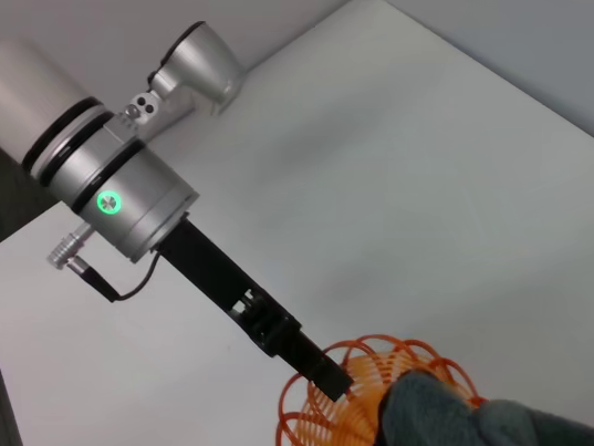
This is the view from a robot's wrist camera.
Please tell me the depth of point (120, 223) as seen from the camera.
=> Point (120, 223) is at a depth of 33.4 cm.
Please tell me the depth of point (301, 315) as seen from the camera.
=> Point (301, 315) is at a depth of 54.4 cm.
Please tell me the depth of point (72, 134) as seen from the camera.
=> Point (72, 134) is at a depth of 32.6 cm.
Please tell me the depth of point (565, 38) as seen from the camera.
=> Point (565, 38) is at a depth of 50.7 cm.
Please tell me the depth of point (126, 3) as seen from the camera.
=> Point (126, 3) is at a depth of 62.1 cm.
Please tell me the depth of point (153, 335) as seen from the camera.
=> Point (153, 335) is at a depth of 56.1 cm.
